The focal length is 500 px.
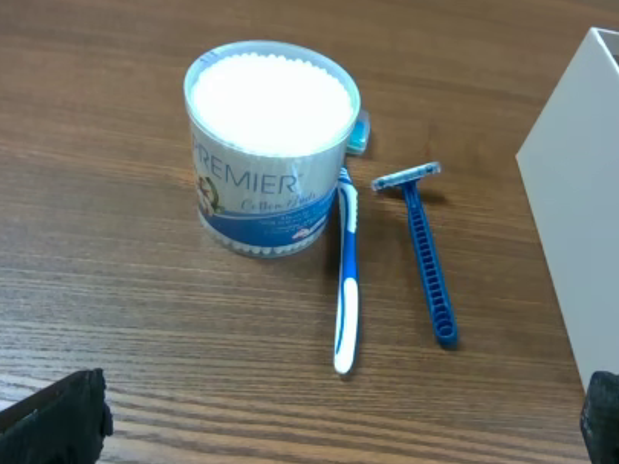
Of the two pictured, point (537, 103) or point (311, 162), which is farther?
point (537, 103)

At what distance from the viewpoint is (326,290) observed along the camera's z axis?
0.845 feet

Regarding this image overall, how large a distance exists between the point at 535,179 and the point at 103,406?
0.950 feet

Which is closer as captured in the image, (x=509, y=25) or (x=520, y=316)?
(x=520, y=316)

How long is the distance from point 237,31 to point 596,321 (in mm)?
335

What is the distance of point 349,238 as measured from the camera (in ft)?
0.87

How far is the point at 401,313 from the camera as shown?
25.4cm

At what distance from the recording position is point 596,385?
88mm

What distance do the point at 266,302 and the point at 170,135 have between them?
135mm

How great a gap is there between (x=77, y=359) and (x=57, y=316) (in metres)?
0.02

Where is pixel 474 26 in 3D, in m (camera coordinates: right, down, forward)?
(0.162, -0.202, 0.470)

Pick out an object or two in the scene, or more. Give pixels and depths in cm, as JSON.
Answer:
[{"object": "jar", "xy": [274, 150], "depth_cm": 20.8}]

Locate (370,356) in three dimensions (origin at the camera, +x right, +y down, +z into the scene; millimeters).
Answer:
(30, 60, 237)

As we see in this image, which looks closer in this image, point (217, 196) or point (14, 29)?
point (217, 196)

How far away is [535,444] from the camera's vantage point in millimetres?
219

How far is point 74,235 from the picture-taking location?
0.26 metres

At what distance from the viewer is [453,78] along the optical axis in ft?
1.32

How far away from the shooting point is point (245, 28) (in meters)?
0.41
